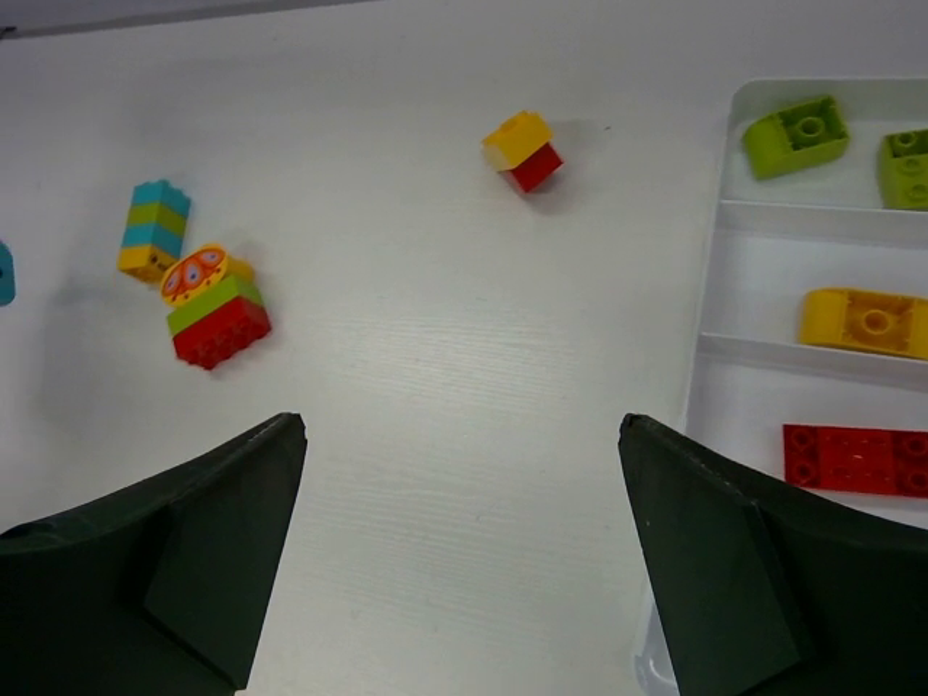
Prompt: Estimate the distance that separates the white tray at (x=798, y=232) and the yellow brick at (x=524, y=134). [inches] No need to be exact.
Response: 7

